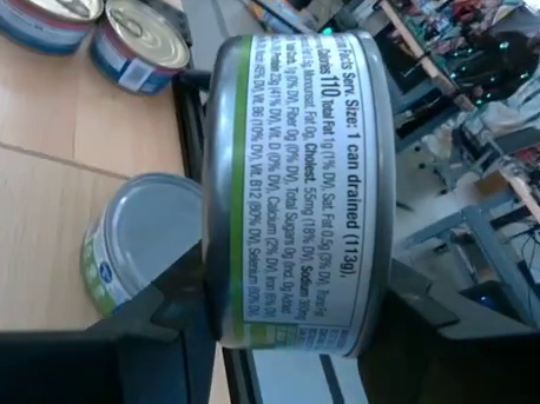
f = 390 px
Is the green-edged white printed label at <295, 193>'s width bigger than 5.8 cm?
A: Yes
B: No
B
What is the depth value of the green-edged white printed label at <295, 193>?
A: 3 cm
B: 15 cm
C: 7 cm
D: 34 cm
C
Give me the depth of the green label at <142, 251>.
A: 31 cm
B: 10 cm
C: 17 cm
C
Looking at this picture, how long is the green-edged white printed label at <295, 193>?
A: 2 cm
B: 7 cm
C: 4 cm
B
